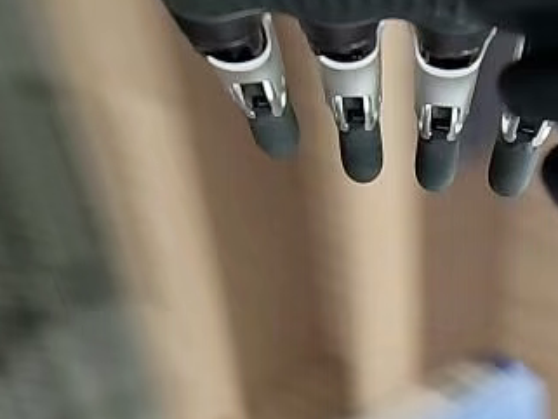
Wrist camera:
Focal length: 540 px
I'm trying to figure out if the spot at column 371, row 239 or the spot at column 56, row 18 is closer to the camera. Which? The spot at column 371, row 239
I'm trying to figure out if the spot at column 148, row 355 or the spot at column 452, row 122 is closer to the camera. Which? The spot at column 452, row 122
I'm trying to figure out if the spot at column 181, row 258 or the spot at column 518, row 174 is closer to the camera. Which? The spot at column 518, row 174
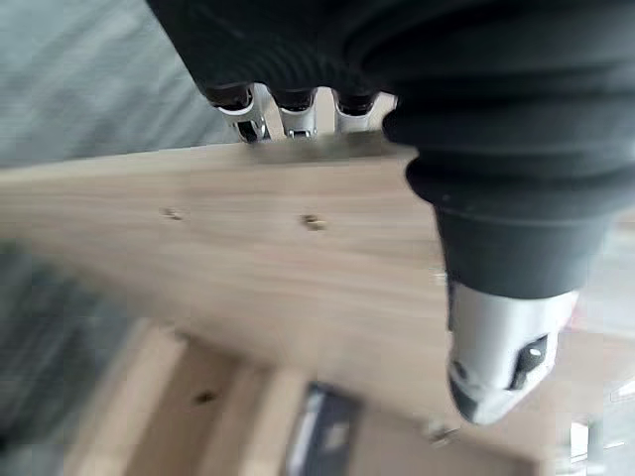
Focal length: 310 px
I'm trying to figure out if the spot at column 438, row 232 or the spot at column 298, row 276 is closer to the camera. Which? The spot at column 438, row 232
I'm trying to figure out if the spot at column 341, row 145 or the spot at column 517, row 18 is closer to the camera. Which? The spot at column 517, row 18
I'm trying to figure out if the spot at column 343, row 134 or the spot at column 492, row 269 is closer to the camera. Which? The spot at column 492, row 269
